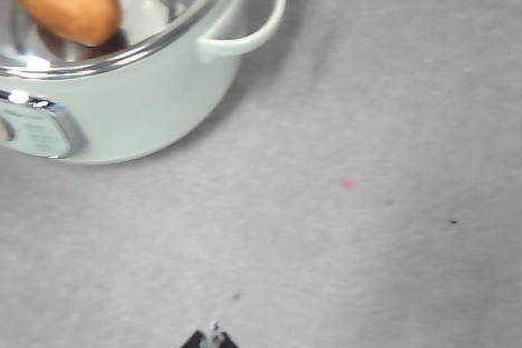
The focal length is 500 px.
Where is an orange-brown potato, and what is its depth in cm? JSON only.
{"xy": [80, 10], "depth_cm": 34.7}
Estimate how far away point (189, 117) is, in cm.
38.6
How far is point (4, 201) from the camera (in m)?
0.412
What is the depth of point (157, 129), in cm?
37.1
